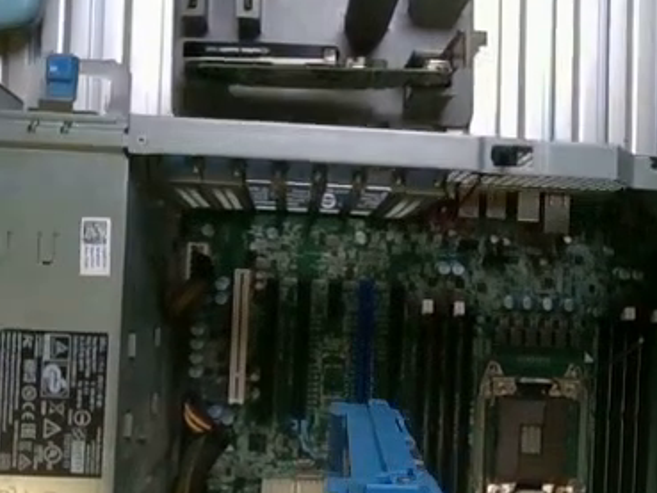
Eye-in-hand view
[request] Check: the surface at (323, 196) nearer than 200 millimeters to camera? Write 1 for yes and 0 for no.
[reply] 0
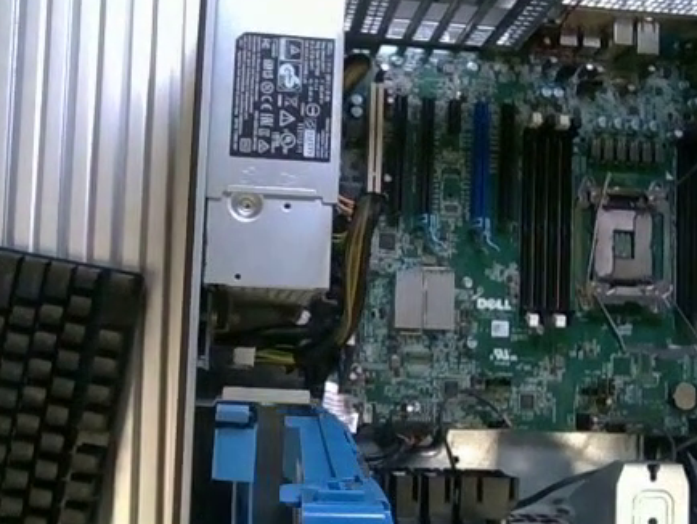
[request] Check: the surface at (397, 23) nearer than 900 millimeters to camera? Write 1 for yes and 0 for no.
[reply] 1
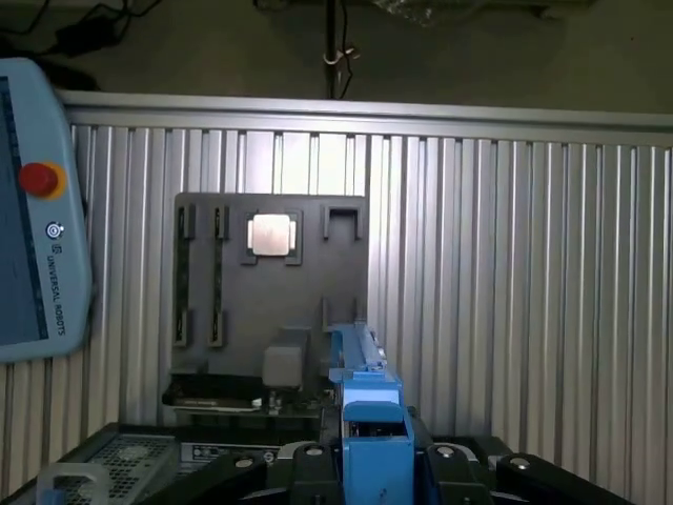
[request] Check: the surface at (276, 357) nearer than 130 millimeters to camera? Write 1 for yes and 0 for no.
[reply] 0
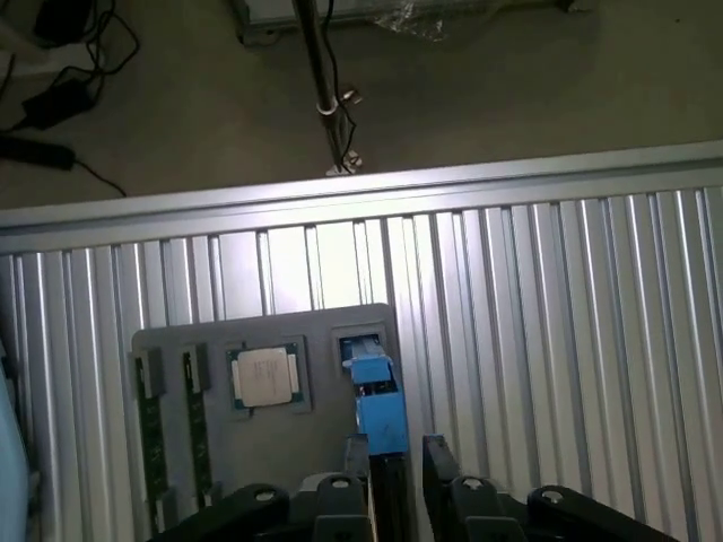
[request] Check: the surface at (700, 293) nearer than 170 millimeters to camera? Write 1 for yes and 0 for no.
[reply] 0
